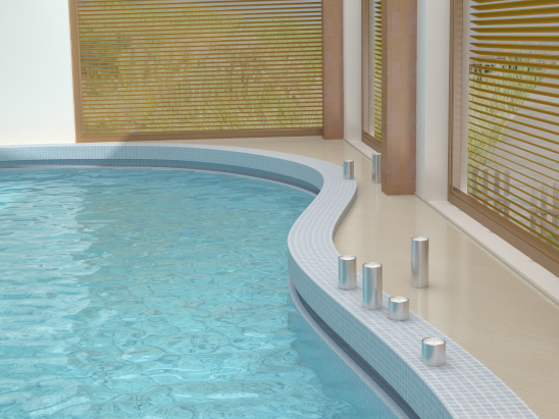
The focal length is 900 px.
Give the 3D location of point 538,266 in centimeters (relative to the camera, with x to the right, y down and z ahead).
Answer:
(182, 40, 665)

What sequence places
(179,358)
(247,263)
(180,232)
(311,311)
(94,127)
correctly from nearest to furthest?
(179,358), (311,311), (247,263), (180,232), (94,127)

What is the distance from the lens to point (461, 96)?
29.1 ft

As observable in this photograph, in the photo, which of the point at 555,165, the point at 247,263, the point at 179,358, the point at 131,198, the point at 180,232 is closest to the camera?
the point at 179,358

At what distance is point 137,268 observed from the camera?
7665mm

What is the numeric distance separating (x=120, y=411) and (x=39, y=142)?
404 inches

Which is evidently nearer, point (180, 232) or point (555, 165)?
point (180, 232)

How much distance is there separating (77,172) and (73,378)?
324 inches

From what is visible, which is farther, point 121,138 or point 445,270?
point 121,138

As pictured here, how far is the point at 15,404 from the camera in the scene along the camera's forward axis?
485cm

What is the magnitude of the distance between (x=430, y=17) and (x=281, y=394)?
4.95 meters

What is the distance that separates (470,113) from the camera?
18.5 m

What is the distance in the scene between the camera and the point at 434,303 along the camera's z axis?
5788 millimetres

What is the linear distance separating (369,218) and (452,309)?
2742 millimetres

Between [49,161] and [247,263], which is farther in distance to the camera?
[49,161]

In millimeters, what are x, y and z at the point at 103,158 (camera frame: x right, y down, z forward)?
(-2673, -774, 13562)

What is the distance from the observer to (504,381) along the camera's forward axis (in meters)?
4.53

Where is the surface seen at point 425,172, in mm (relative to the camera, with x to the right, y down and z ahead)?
(1428, -365, 9084)

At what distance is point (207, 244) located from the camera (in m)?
8.54

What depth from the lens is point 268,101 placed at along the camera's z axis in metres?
21.4

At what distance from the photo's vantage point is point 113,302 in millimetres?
6706

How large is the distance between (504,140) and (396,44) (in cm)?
952

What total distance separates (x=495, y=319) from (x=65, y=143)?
33.5ft
